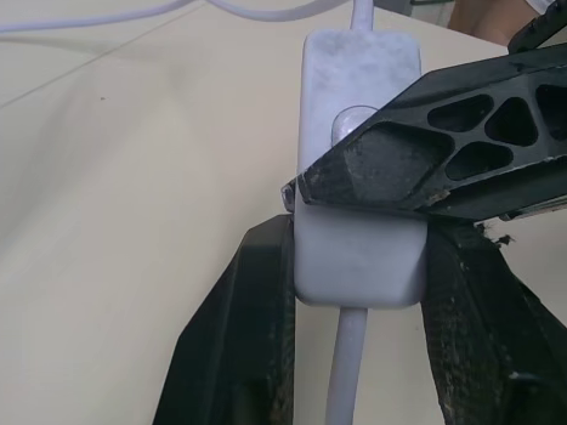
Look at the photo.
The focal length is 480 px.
Distance (the spot at pixel x=281, y=281, the switch at pixel x=359, y=258):
18 mm
excess range of the spot at pixel x=181, y=132 relative to the switch at pixel x=359, y=258:
204 mm
distance camera to the spot at pixel x=460, y=333:
68 mm
front-most of the spot at pixel x=281, y=281, the spot at pixel x=196, y=75:
The spot at pixel x=281, y=281
